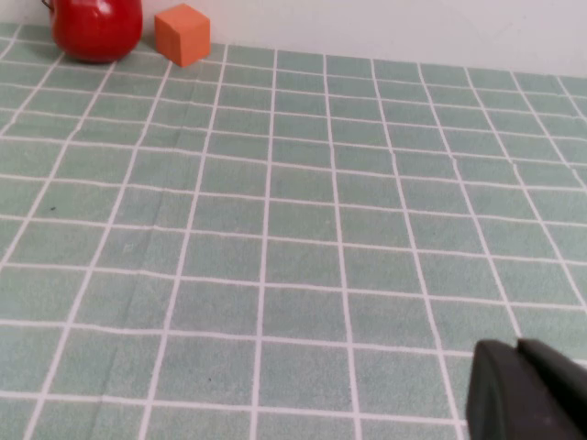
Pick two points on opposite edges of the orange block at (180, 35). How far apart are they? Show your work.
True size ≈ 4.9 cm
Opposite edges: (155, 36), (209, 34)
Apparent size = sqrt((209 - 155)^2 + (36 - 34)^2) = 54 px
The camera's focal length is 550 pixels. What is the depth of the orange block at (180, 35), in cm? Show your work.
Depth = focal length * true size / apparent size = 550 * 4.9 / 54 = 49.9 cm
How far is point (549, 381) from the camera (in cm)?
9.2
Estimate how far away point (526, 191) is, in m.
0.434
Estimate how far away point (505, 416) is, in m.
0.081
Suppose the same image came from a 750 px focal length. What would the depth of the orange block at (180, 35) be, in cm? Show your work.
Depth = focal length * true size / apparent size = 750 * 4.9 / 54 = 68.1 cm
